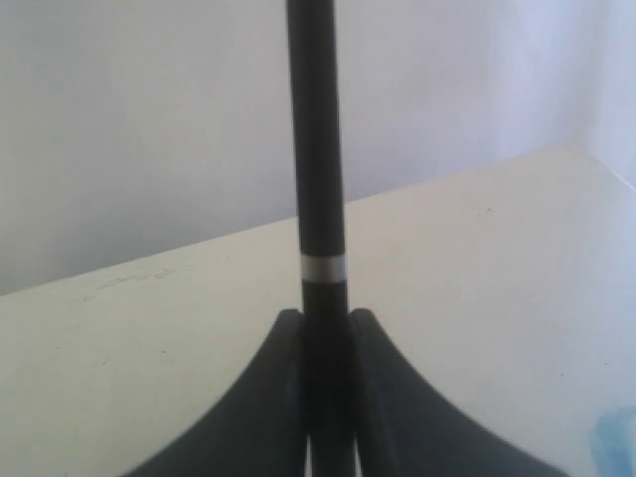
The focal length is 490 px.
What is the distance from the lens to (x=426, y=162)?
55.2 cm

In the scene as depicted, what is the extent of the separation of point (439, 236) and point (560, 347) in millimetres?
137

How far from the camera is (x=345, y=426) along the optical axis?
0.100 m

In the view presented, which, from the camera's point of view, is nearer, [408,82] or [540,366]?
[540,366]

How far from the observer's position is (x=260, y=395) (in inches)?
3.25

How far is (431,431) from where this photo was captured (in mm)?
69

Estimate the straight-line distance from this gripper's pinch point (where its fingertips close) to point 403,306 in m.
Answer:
0.271

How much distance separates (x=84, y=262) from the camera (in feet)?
1.850

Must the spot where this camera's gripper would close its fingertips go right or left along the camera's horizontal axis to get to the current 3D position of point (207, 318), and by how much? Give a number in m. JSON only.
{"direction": "left", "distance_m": 0.093}

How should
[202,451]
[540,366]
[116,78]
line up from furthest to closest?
[116,78] > [540,366] > [202,451]

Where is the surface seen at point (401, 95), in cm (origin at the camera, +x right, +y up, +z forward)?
(8.8, 12.5, 50.6)

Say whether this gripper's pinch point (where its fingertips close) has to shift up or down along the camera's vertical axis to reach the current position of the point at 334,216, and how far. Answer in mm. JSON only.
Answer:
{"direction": "up", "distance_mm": 34}

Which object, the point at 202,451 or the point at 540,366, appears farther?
the point at 540,366

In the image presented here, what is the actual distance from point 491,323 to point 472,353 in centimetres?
3.0

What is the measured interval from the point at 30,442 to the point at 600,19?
610 mm

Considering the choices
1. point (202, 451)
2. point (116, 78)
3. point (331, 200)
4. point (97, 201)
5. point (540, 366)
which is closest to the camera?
point (202, 451)

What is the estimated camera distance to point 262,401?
8.0 centimetres

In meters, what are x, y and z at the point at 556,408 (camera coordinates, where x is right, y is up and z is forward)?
(0.145, -0.116, 0.299)

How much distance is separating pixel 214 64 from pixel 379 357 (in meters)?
0.421

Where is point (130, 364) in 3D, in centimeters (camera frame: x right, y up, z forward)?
(-14.6, -11.6, 38.7)

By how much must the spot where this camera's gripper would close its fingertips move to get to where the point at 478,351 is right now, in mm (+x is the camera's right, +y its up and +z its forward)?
(109, -59, 219)

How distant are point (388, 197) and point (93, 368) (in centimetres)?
30.3

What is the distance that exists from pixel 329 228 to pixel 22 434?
0.368 metres

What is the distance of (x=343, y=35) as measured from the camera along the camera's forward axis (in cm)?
46.4

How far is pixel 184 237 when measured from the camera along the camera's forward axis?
56.4 centimetres

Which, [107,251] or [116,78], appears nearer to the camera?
[116,78]

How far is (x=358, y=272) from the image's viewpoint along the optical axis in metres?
0.419
